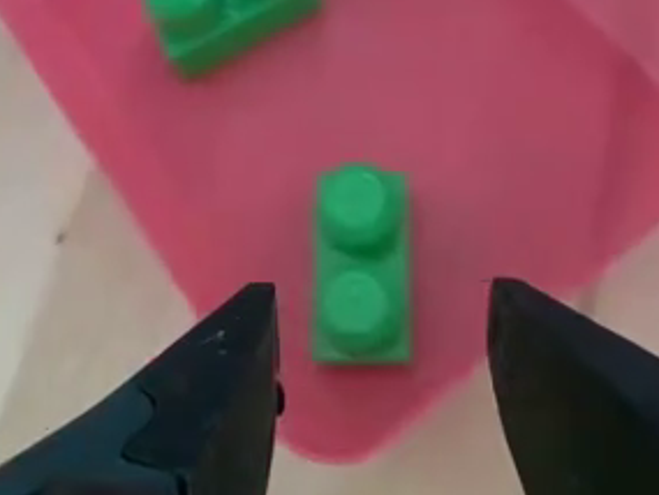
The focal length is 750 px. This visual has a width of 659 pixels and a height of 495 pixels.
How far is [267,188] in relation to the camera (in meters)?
0.277

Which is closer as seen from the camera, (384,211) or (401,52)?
(384,211)

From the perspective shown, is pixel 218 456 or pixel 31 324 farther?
pixel 31 324

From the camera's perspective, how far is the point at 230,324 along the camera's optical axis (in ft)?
0.289

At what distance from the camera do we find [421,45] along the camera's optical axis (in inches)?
11.18

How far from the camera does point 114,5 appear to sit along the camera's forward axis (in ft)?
0.998

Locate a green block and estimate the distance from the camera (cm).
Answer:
(359, 267), 22.9 cm

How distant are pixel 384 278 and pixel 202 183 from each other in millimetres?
88

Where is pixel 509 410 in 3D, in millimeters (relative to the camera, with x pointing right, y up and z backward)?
(23, -21, -98)

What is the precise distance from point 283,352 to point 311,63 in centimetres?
11.1

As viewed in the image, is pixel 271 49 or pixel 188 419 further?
pixel 271 49

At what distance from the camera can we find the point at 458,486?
0.809 ft

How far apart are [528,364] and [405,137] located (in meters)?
0.194

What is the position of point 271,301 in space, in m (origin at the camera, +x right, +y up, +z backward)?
(-0.008, -0.007, -0.098)

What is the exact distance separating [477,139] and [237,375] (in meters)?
0.213

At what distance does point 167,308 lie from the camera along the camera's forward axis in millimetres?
271

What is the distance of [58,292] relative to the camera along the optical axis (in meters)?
0.277

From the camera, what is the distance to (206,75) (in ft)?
0.954
